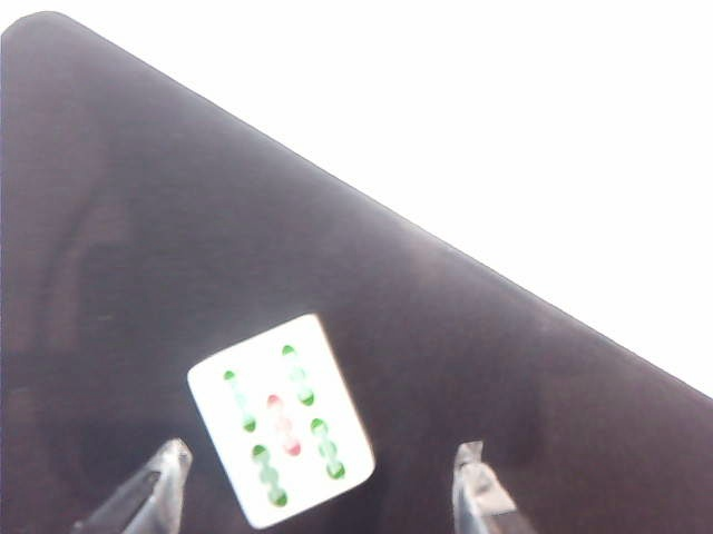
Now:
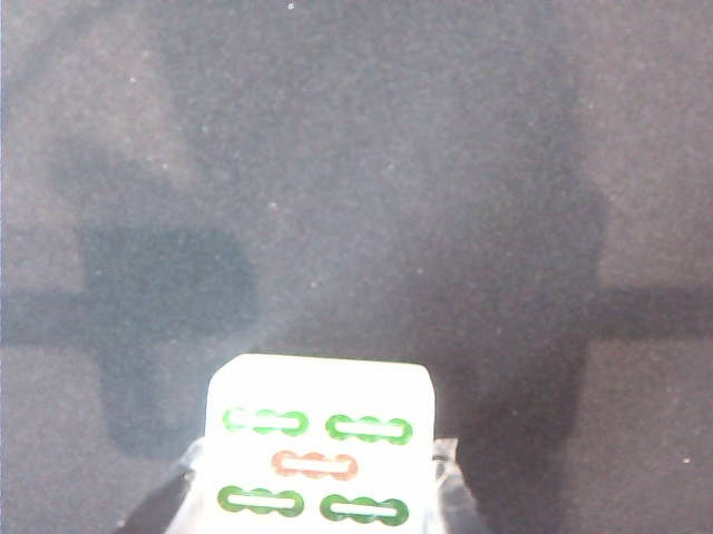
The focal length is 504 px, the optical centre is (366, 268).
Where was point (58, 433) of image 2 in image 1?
out of view
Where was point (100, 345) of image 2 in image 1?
out of view
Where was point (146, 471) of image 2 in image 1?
out of view
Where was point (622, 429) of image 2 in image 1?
out of view
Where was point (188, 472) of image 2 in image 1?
on the gripper
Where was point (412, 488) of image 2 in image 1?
out of view
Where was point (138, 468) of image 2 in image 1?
out of view
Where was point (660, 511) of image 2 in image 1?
out of view
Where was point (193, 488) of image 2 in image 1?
on the gripper
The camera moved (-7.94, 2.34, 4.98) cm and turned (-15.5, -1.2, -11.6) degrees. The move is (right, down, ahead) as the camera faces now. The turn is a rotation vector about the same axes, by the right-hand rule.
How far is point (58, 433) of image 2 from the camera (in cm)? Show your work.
Same point in image 1: out of view, so can't triangulate
Estimated depth ≈ 12.2 cm
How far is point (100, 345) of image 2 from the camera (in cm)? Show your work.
Same point in image 1: out of view, so can't triangulate
Estimated depth ≈ 11.6 cm
